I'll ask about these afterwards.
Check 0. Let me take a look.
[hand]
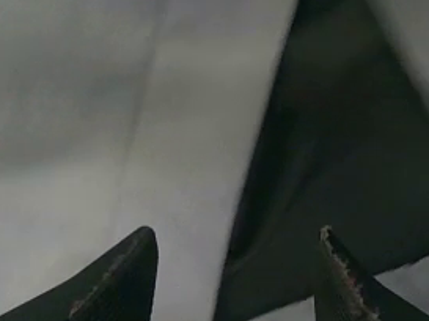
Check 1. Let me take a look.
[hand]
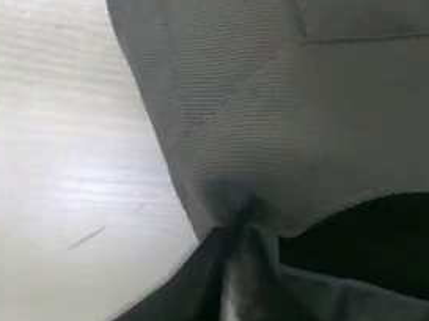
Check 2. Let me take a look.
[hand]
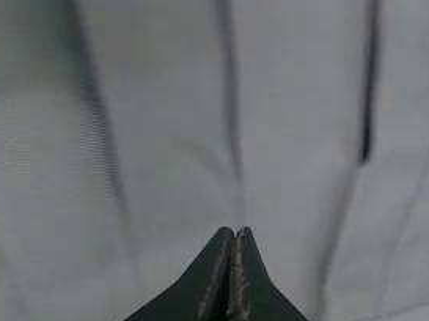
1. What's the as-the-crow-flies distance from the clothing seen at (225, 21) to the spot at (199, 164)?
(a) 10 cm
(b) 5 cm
b
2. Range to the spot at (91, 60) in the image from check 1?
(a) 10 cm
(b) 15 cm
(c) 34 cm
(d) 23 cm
d
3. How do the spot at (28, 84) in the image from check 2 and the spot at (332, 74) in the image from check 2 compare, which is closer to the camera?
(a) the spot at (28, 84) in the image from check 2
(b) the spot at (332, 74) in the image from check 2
a
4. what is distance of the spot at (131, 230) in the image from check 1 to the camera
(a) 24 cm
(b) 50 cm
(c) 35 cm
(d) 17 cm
a
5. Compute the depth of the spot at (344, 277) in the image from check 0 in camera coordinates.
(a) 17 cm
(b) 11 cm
b
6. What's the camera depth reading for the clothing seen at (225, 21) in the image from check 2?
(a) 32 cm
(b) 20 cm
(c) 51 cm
b
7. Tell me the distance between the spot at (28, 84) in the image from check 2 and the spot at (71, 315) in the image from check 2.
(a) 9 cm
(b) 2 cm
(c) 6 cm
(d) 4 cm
a
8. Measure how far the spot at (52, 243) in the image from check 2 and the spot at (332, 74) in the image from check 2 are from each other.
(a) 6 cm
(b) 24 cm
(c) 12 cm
c
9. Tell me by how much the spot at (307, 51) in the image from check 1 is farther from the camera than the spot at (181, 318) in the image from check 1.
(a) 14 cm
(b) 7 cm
b
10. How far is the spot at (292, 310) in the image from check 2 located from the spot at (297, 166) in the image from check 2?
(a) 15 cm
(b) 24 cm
a
